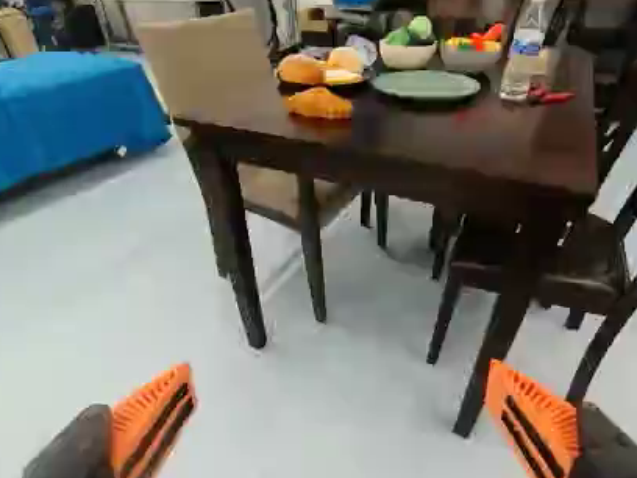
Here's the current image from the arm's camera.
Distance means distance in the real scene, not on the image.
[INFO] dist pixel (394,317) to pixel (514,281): 0.70 m.
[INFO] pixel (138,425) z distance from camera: 0.13 m.
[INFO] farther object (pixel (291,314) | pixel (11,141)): Pixel (11,141).
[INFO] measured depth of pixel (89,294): 1.46 m.
